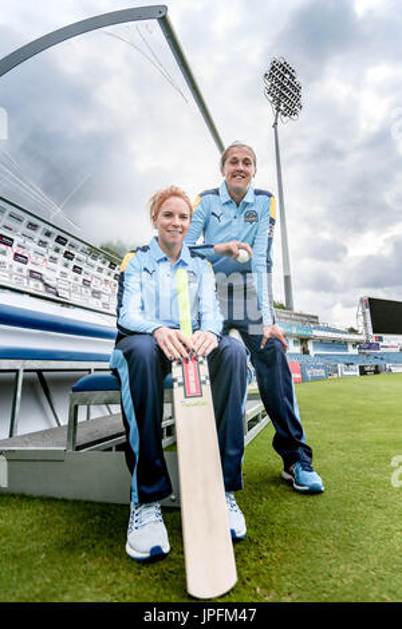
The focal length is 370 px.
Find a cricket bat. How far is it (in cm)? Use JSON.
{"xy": [201, 473], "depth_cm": 100.6}
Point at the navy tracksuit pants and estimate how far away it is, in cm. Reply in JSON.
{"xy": [271, 380], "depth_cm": 145.4}
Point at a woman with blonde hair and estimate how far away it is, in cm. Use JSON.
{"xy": [157, 357], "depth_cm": 113.3}
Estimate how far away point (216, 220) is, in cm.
153.5
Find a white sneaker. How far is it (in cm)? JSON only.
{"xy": [146, 533], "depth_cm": 99.9}
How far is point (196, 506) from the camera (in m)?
0.965
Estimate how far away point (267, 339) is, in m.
1.450
